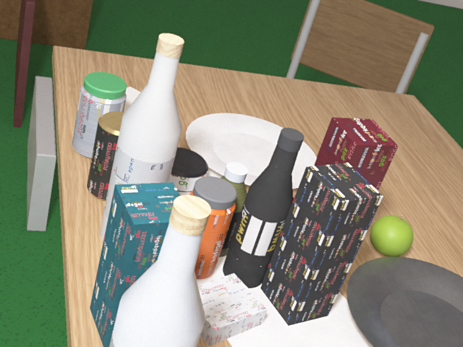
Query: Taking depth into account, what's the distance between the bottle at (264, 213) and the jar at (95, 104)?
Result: 34.0 cm
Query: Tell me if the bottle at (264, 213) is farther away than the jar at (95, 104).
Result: No
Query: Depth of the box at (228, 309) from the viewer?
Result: 85.2 cm
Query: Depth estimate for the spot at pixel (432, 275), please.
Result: 105.1 cm
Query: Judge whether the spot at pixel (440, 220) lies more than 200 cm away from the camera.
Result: No
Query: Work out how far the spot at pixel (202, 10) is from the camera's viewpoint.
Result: 433.2 cm
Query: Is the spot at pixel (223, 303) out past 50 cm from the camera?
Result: Yes
